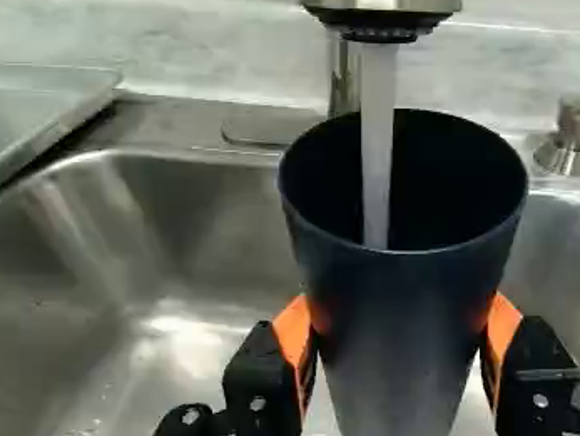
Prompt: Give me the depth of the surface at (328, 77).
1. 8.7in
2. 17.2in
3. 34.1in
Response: 2

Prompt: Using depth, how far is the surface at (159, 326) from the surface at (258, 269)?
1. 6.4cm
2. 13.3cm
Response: 2

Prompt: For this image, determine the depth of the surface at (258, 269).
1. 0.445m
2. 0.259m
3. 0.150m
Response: 1

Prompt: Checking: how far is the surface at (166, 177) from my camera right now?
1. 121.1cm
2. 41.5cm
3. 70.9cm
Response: 2

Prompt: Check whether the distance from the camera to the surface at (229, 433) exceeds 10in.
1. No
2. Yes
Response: 1

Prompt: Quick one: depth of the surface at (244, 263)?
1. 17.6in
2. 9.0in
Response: 1

